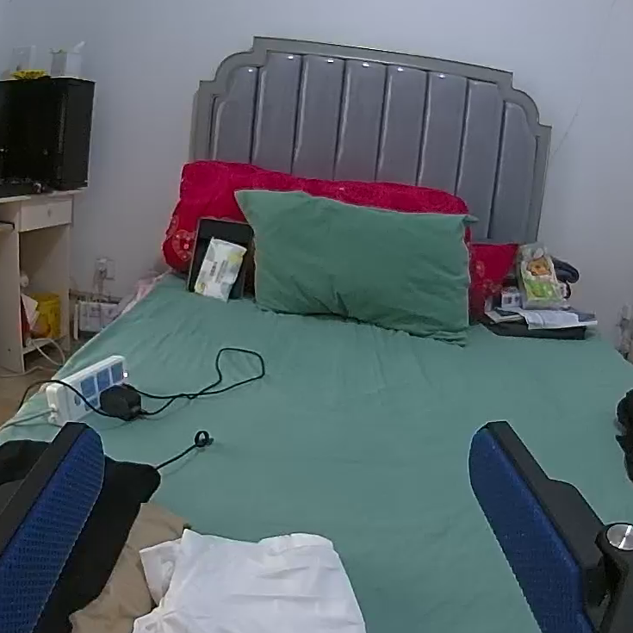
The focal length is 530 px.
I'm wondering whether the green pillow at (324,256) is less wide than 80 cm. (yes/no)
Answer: Yes
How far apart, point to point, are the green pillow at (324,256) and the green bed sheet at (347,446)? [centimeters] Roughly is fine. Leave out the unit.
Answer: 72
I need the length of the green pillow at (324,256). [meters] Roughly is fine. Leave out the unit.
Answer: 0.62
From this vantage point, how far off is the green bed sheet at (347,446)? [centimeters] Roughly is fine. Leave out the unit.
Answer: 85
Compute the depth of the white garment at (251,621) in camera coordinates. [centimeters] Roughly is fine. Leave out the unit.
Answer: 42
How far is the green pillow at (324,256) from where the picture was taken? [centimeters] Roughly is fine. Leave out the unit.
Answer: 149
